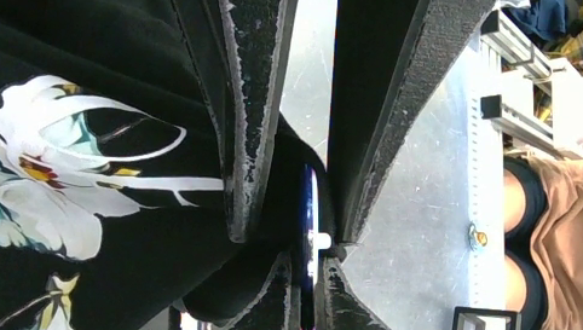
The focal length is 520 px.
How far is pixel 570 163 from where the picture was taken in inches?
38.26

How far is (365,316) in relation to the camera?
0.094 m

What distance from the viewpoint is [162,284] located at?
177mm

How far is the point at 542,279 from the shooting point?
913 millimetres

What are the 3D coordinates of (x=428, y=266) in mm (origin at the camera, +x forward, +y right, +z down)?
(528, 142, 105)

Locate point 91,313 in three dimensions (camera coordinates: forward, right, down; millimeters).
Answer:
(179, -68, 51)

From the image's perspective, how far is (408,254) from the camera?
0.498 m

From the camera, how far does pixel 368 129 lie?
12.0cm

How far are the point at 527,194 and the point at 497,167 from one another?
0.270 m

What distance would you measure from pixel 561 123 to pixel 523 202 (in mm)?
151

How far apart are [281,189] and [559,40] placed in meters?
1.323

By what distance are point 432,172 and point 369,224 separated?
13.7 cm

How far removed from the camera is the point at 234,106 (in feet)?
0.380

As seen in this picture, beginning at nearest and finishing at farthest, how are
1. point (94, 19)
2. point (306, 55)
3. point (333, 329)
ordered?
point (333, 329) → point (94, 19) → point (306, 55)

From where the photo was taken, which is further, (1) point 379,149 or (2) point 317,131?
(2) point 317,131

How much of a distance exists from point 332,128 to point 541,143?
79.2 cm

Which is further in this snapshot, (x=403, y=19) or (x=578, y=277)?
(x=578, y=277)

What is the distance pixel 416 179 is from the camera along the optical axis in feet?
1.720

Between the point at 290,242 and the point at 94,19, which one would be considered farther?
the point at 94,19

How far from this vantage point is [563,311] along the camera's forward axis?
0.926 metres

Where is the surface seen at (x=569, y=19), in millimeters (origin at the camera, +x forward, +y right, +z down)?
(1272, 685, -358)

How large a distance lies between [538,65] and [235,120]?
80.3 cm

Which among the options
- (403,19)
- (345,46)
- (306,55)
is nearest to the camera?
(403,19)
